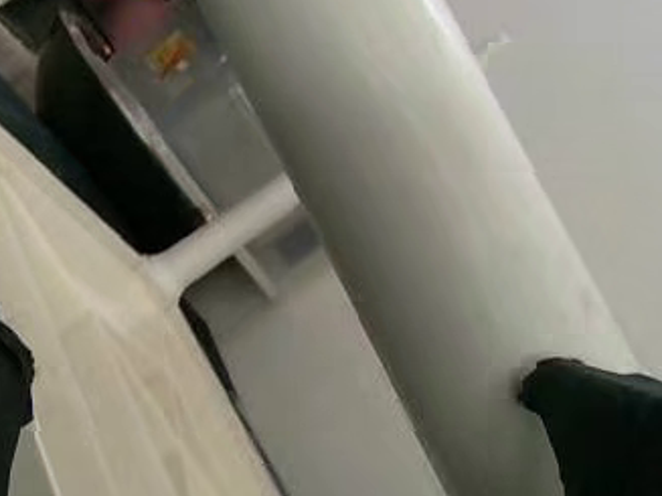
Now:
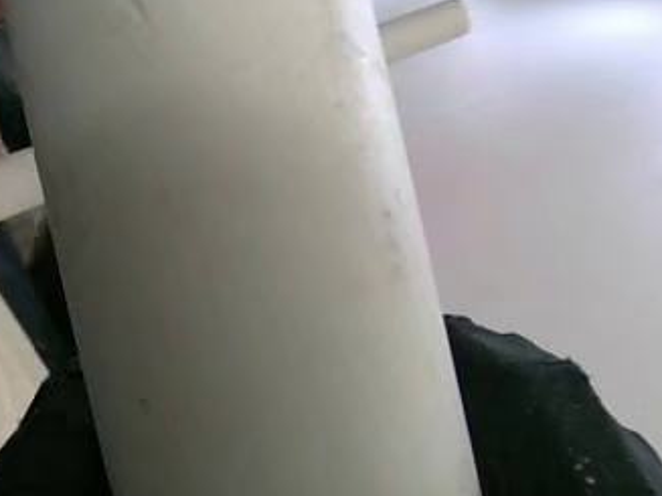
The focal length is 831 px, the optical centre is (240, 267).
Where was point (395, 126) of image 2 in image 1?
moved
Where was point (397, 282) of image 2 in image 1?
moved
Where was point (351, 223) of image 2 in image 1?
moved
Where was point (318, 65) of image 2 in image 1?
moved
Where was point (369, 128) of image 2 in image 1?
moved
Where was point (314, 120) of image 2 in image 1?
moved
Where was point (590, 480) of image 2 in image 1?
on the gripper
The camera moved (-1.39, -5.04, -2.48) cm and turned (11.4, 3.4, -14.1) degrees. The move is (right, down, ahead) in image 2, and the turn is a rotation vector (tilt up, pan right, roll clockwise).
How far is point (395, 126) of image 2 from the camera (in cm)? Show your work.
In image 1: it moved, so can't triangulate
Depth ~ 6.9 cm
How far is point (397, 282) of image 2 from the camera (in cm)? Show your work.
In image 1: it moved, so can't triangulate
Depth ~ 6.4 cm
